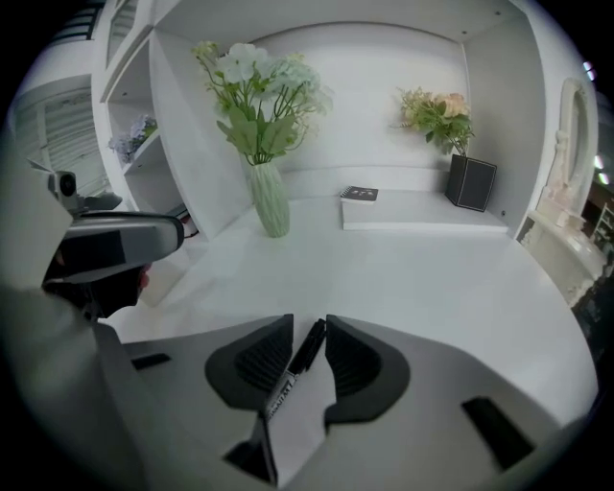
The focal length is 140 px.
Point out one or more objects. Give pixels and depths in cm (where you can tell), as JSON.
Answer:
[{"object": "black pot", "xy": [469, 182]}, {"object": "book", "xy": [361, 193], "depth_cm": 33.7}, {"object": "vase", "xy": [271, 199], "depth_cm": 21.2}, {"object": "black pen", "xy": [299, 357]}]

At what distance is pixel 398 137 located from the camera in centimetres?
29.7

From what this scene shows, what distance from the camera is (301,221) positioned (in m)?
0.304

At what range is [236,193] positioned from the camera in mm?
379

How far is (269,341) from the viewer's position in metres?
0.071

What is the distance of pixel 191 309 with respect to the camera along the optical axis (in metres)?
0.151

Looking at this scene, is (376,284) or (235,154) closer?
(376,284)

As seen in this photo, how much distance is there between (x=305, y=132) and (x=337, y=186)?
174 millimetres

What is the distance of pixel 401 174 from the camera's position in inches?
13.37

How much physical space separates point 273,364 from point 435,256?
231 mm

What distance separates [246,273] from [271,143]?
18.6 cm

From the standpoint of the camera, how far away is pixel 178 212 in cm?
28.2

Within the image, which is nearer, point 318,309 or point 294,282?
point 318,309

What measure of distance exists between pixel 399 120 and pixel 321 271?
42.5cm

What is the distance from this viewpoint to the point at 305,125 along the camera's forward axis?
1.067 feet

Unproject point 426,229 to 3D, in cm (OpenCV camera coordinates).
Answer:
(20.6, -2.6, 21.8)

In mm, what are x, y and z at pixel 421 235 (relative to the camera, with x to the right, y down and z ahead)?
(189, -15, 212)

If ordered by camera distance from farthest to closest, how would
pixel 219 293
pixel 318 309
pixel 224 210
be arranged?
pixel 224 210 > pixel 219 293 > pixel 318 309
